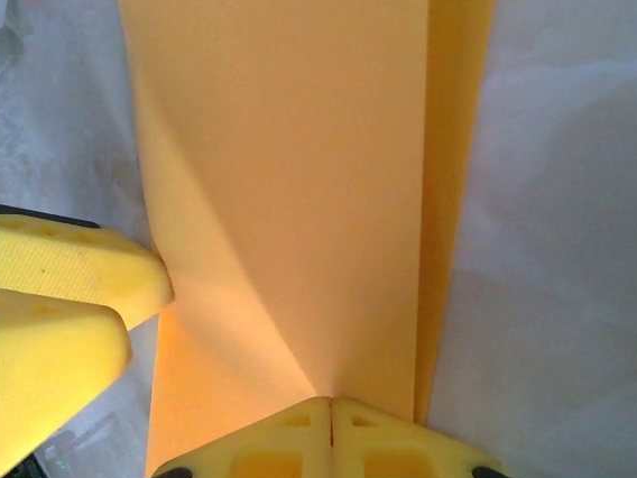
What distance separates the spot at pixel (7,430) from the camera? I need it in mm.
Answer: 83mm
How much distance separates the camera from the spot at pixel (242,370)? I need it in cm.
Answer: 11.4cm
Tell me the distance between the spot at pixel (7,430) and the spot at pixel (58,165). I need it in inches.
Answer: 5.5in
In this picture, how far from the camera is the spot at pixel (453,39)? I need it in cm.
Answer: 6.1cm
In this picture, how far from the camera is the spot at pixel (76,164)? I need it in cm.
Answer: 17.6cm
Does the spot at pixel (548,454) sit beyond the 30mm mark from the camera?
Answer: yes
